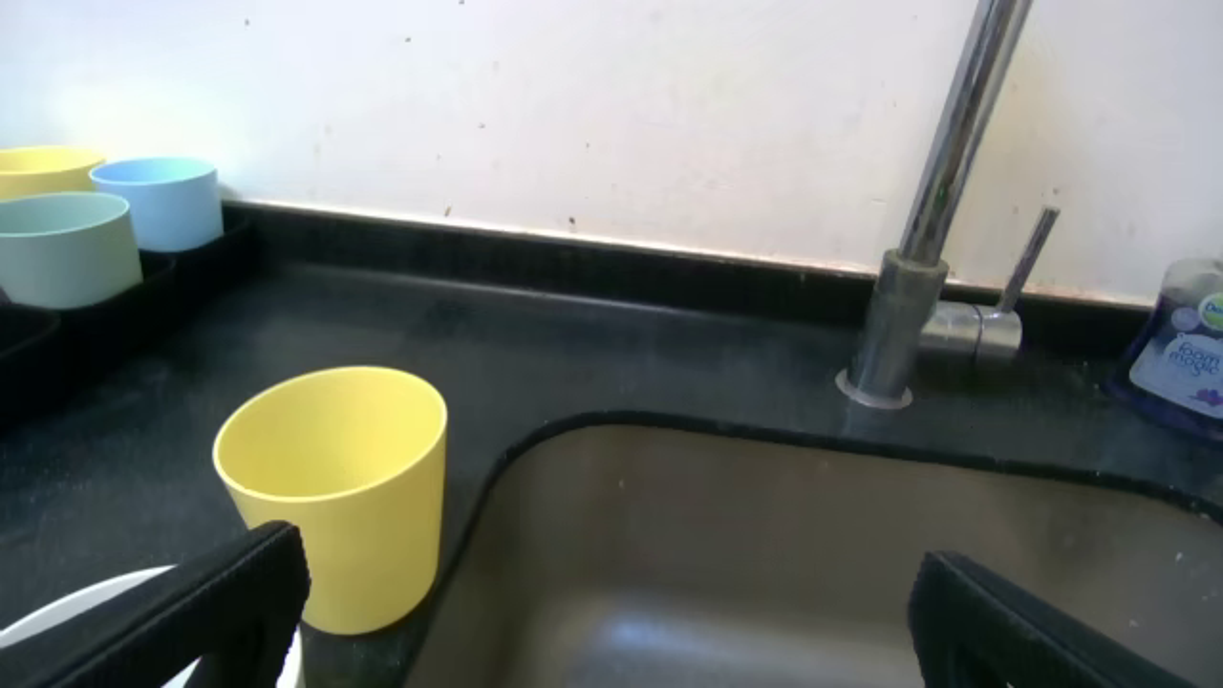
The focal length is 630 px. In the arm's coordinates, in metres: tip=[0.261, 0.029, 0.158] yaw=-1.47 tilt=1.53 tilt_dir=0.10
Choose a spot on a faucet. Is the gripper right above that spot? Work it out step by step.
Faucet: at (946, 211)
Where the gripper would land: below the image
Offset right in the image ≈ 0.186 m
Offset up in the image ≈ 0.281 m
Image right, in the arm's axes = (cos(yaw), sin(yaw)) = (cos(-1.47), sin(-1.47)) = (0.101, -0.995)
Image up, in the arm's axes = (-sin(yaw), cos(yaw)) = (0.995, 0.101)
Move = offset right · image right + offset up · image up = 0.186 · (0.101, -0.995) + 0.281 · (0.995, 0.101) = (0.298, -0.157) m
Goal = tip + move = (0.261, 0.029) + (0.298, -0.157) = (0.559, -0.128) m
Distance to move = √(0.298² + (-0.157)²) = 0.337 m
Lined up (within 0.02 m)? 0.337 ≥ 0.02, so no
